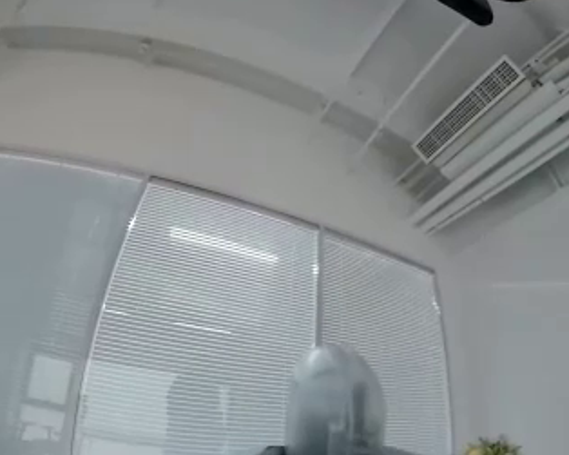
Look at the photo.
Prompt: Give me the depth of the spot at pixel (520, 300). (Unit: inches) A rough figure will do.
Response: 56 inches.

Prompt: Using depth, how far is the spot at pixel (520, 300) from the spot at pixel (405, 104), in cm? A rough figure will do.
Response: Roughly 160 centimetres in a straight line.

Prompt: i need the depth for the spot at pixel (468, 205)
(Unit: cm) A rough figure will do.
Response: 184 centimetres.

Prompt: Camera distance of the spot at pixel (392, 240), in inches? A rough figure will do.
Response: About 75 inches from the camera.

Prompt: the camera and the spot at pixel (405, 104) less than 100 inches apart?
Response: Yes.

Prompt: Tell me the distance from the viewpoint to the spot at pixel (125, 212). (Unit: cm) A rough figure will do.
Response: 126 centimetres or so.

